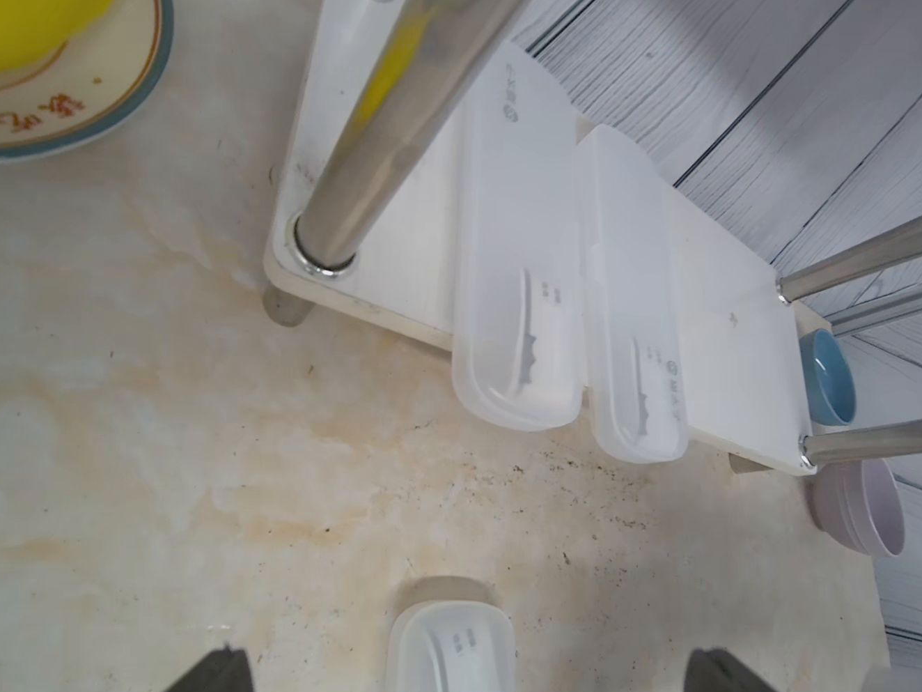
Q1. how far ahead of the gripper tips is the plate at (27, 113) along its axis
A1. 0.162 meters

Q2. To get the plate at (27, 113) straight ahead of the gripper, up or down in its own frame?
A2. up

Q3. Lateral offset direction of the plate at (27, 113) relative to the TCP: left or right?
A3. left

